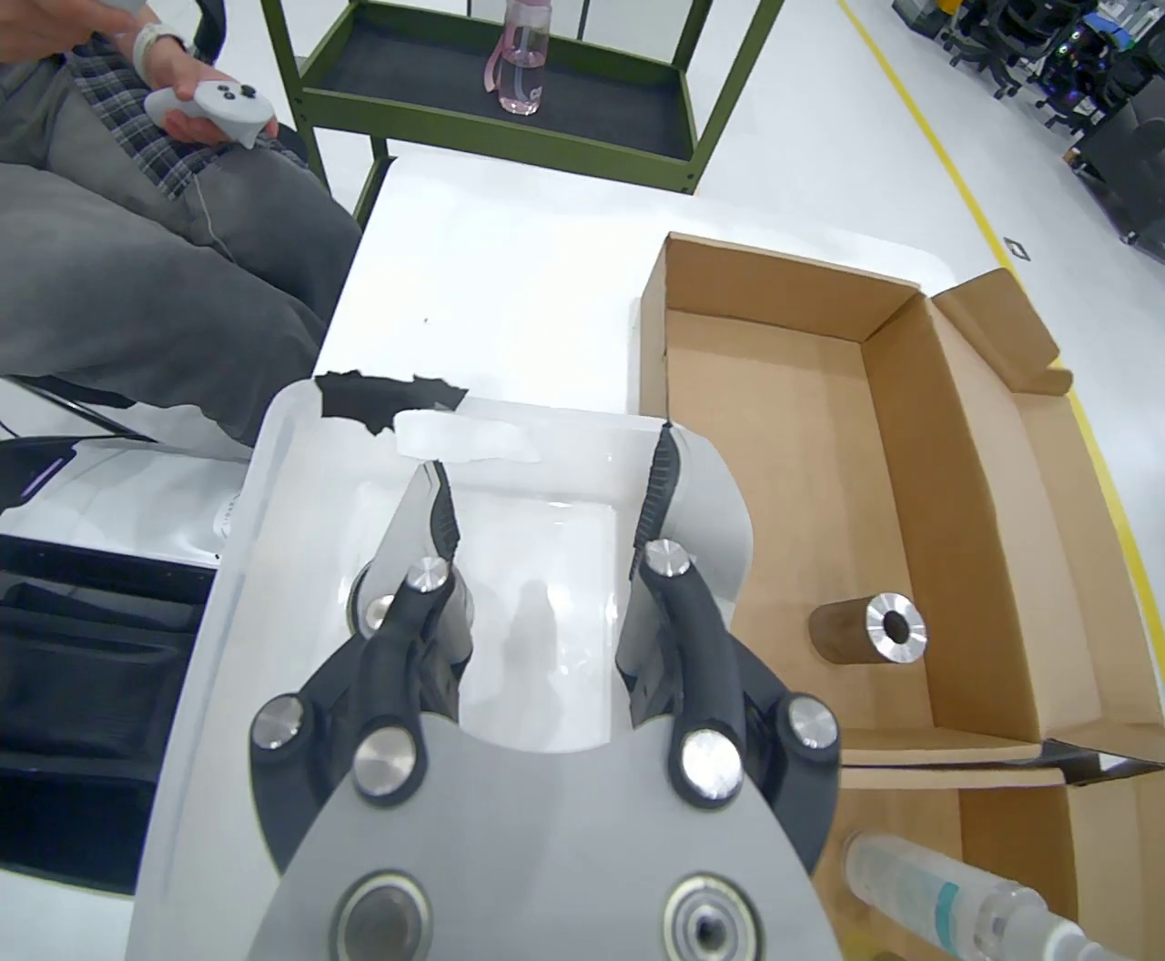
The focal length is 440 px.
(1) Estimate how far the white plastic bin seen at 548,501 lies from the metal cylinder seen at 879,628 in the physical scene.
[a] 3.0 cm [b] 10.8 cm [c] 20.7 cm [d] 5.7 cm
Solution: [c] 20.7 cm
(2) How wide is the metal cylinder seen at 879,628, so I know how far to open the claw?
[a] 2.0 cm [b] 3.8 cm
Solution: [b] 3.8 cm
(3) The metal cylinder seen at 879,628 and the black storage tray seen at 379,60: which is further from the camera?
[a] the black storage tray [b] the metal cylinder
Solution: [a] the black storage tray
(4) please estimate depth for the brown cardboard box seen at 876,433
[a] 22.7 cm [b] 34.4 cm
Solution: [b] 34.4 cm
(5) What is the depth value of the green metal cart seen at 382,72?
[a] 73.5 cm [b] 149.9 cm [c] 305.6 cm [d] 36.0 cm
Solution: [a] 73.5 cm
